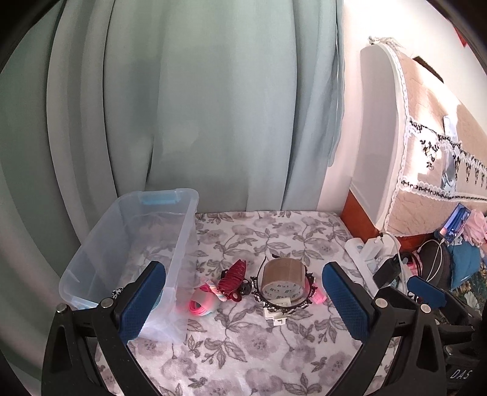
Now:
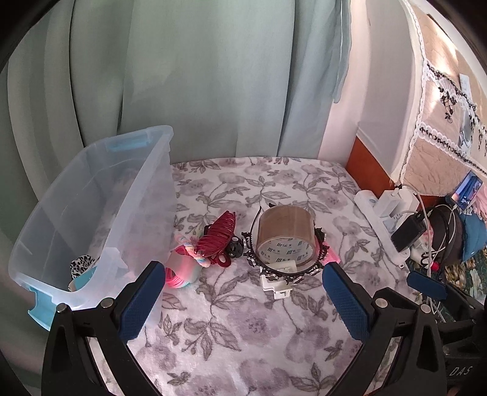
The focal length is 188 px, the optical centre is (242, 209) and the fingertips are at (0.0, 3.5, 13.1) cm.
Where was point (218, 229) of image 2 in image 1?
[232, 273]
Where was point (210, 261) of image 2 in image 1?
[226, 297]
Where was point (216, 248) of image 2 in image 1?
[232, 288]
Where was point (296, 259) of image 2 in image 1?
[291, 296]
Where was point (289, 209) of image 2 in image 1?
[286, 261]
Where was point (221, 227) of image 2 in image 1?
[234, 272]
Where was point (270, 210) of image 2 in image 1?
[273, 261]
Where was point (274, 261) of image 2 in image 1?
[274, 298]
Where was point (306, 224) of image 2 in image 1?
[299, 272]
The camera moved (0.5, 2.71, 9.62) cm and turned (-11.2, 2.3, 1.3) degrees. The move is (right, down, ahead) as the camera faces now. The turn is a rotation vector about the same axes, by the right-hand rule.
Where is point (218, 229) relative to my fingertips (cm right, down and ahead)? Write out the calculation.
In image 1: (232, 273)
Lens distortion: small
With the camera's turn undone = (232, 273) rotated by (11.2, -2.3, -1.3) degrees = (226, 234)
Parallax in x = 226 - 218 = 8 px, too small to triangulate
Estimated depth ≈ 28.3 cm
Right of the camera = (x - centre x) * depth / focal length = (218 - 242) * 28.3 / 188 = -3.6 cm
Down from the camera = (y - centre y) * depth / focal length = (229 - 209) * 28.3 / 188 = 3.0 cm
Offset = (right, down, depth) - fingertips = (-3.6, 3.0, 28.3) - (0.0, 3.5, 13.1) = (-3.6, -0.5, 15.2) cm
Between the fingers? no
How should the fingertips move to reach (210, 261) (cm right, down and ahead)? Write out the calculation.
In image 1: (226, 297)
Lens distortion: small
With the camera's turn undone = (226, 297) rotated by (11.2, -2.3, -1.3) degrees = (221, 256)
Parallax in x = 221 - 210 = 11 px
Pixels from centre = 221 - 242 = -21 px
Depth = (focal length * move right - pixels from centre * move ahead) / parallax = (188 * 0.5 - (-21) * 9.62) / 11 = (94 - (-202.02)) / 11 = 296.02 / 11 = 26.9 cm
Right of the camera ≈ -4.8 cm
Down from the camera ≈ 7.7 cm
Offset = (right, down, depth) - fingertips = (-4.8, 7.7, 26.9) - (0.0, 3.5, 13.1) = (-4.8, 4.2, 13.8) cm
Between the fingers? no
